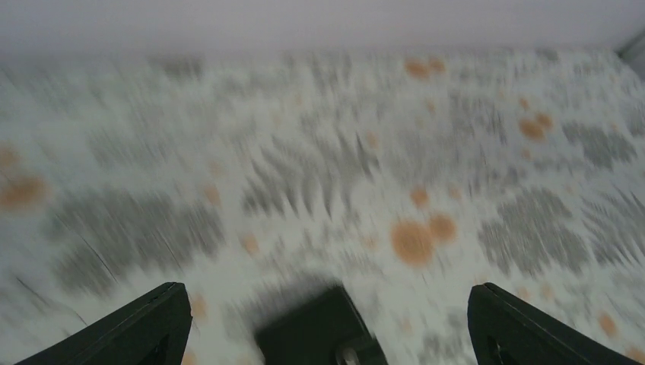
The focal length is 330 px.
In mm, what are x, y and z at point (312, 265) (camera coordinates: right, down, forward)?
(-9, 72, 282)

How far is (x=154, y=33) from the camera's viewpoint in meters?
0.33

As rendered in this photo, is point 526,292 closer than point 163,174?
No

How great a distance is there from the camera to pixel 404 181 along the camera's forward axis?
355 millimetres

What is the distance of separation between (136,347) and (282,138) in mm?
287

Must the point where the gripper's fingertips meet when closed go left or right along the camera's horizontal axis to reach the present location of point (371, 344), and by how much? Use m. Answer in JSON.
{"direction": "right", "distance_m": 0.033}

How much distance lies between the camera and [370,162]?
0.36 metres

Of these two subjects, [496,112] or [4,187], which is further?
[496,112]

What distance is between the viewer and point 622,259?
1.228 ft

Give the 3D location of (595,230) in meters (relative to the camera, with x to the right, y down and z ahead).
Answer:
(0.325, 0.058, 0.389)

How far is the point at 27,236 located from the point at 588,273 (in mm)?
520

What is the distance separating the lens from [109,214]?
26.3 cm

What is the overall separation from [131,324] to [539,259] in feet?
1.28

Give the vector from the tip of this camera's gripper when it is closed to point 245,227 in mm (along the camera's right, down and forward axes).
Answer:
(-70, 6, 190)

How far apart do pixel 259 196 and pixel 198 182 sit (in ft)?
0.18

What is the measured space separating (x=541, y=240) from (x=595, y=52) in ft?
1.67

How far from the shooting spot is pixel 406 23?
0.44 meters

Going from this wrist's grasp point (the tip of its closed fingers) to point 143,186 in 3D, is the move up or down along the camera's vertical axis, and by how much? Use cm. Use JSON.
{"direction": "up", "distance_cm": 3.0}

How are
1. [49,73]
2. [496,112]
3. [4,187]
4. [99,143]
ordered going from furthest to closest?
[496,112]
[49,73]
[99,143]
[4,187]

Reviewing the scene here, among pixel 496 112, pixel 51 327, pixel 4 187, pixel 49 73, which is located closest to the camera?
pixel 51 327

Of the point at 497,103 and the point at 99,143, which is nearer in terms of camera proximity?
the point at 99,143

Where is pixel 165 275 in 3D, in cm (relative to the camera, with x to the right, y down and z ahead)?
(-12.1, 7.2, 25.0)

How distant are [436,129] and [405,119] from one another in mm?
42

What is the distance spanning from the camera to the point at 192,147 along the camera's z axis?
0.31 meters

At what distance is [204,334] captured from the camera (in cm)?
23.7

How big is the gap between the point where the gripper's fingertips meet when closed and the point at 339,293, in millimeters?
168

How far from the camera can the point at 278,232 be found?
0.952 feet
